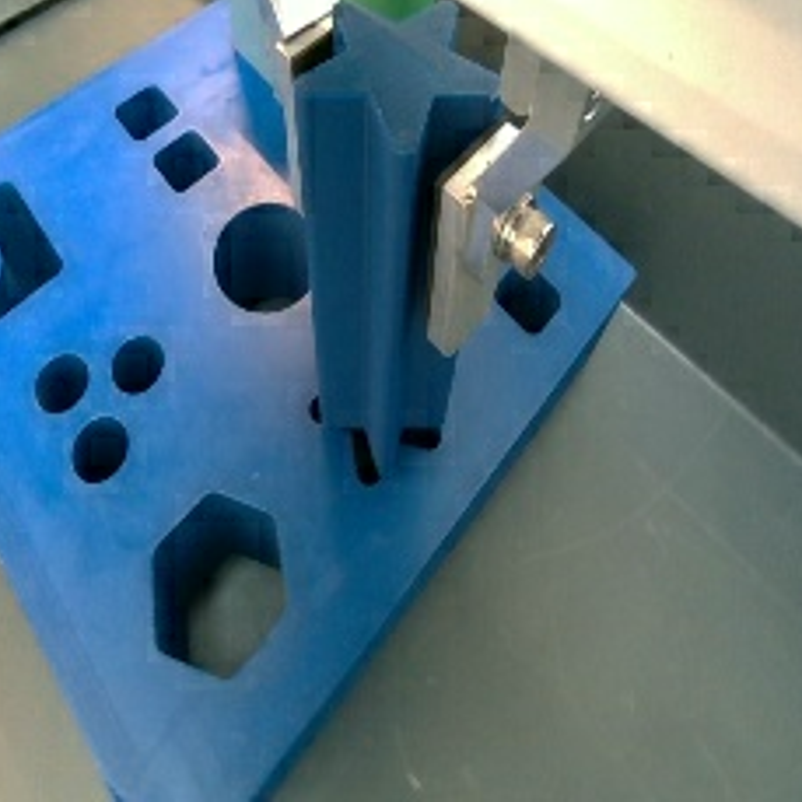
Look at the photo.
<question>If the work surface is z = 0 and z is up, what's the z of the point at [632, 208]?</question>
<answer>roughly 3.2cm</answer>
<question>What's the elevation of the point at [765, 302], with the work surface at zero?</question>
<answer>roughly 3.6cm</answer>
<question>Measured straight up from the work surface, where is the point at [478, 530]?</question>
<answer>roughly 0.0cm</answer>
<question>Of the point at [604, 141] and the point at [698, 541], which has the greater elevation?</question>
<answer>the point at [604, 141]</answer>
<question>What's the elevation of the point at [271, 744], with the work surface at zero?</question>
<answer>roughly 5.0cm</answer>
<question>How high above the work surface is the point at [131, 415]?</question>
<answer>roughly 5.0cm</answer>
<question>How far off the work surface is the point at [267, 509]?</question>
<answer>roughly 5.0cm</answer>
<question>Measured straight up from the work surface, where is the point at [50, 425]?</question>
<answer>roughly 5.0cm</answer>
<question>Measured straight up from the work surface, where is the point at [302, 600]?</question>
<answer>roughly 5.0cm</answer>
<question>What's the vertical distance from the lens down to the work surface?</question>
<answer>roughly 22.2cm</answer>
